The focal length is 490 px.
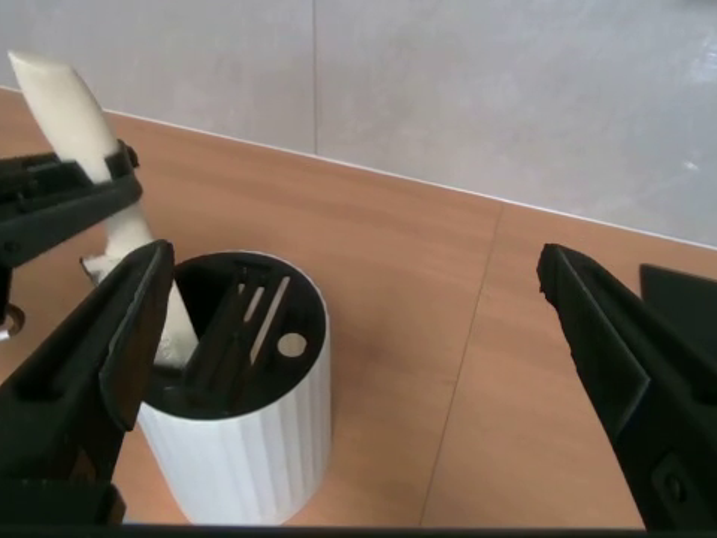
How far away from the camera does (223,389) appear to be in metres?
0.30

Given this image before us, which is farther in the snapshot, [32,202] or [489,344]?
[489,344]

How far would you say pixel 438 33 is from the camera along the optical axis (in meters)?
0.64

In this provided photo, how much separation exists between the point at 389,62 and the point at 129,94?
1.754 feet

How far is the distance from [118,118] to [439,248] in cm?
68.2

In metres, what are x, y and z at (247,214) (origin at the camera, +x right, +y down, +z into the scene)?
(-0.176, -0.085, 0.750)

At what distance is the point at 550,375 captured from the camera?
56.7cm

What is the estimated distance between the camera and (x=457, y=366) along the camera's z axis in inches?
22.39

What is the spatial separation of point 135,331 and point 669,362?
0.10 meters

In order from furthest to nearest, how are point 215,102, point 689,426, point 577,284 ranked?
point 215,102
point 577,284
point 689,426

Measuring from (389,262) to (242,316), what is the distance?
368mm

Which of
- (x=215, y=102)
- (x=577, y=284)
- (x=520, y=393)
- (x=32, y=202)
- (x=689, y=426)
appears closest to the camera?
(x=689, y=426)

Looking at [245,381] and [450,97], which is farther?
[450,97]

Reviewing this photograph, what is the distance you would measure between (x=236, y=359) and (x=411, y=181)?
1.782 ft

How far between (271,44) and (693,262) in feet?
2.24

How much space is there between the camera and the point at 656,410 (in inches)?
3.37

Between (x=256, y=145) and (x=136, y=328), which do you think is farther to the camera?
(x=256, y=145)

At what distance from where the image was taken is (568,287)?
114mm

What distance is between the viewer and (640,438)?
90 millimetres

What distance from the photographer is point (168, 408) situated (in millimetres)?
288

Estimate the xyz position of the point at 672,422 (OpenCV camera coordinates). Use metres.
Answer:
(0.051, 0.025, 0.082)

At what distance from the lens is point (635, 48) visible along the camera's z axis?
0.58 metres

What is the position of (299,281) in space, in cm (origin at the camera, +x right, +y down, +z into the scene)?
(-4.6, 1.0, 37.1)
